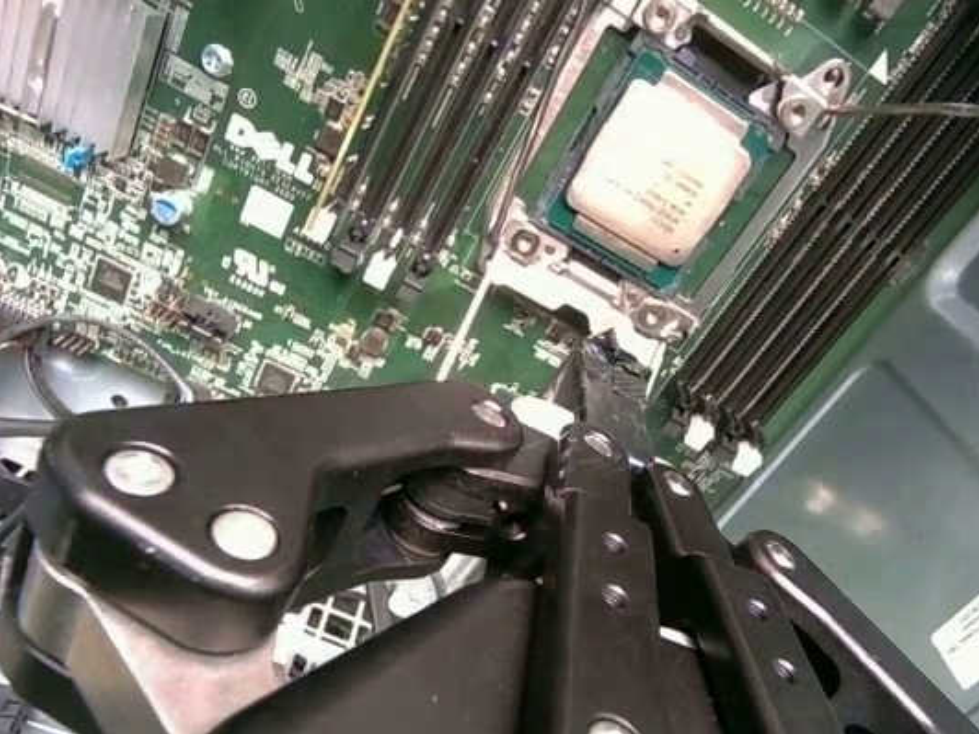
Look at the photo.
<question>Could you tell me whether the chip would fit into a gap 2 cm wide? True or false?</question>
<answer>False</answer>
<question>How far does the socket lie from the point of view of this shot?</question>
<answer>Approximately 22.0 cm</answer>
